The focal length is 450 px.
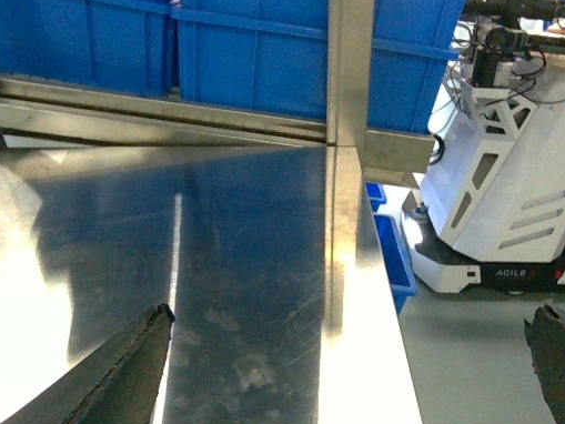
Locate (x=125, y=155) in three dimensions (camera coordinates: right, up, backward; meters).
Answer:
(-0.250, 0.090, -0.727)

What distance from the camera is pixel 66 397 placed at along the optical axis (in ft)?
0.245

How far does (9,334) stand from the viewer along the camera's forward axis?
38.8 cm

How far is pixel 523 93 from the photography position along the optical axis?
127.2 cm

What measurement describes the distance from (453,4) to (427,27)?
0.049m

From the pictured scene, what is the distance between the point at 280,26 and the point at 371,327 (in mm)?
535

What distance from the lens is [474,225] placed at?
58.14 inches

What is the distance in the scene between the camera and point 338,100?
0.702m

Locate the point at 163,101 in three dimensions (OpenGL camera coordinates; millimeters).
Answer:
(-204, 190, -779)

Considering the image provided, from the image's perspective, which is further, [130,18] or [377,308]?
[130,18]

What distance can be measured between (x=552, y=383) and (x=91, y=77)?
2.996 ft

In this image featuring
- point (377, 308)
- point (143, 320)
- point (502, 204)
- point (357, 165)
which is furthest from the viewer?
point (502, 204)

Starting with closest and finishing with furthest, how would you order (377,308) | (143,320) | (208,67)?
(143,320)
(377,308)
(208,67)

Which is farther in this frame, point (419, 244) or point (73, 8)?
point (419, 244)

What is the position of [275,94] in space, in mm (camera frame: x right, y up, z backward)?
(-11, 207, -790)

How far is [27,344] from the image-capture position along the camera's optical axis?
37.7 cm

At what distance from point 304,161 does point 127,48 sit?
0.401 m

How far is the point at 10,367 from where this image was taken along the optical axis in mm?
357

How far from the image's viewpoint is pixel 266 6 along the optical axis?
0.721 m

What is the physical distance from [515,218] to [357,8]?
105.3 cm

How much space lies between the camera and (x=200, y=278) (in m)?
0.449

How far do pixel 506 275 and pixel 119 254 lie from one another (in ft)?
4.576

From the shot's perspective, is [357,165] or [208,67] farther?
[208,67]
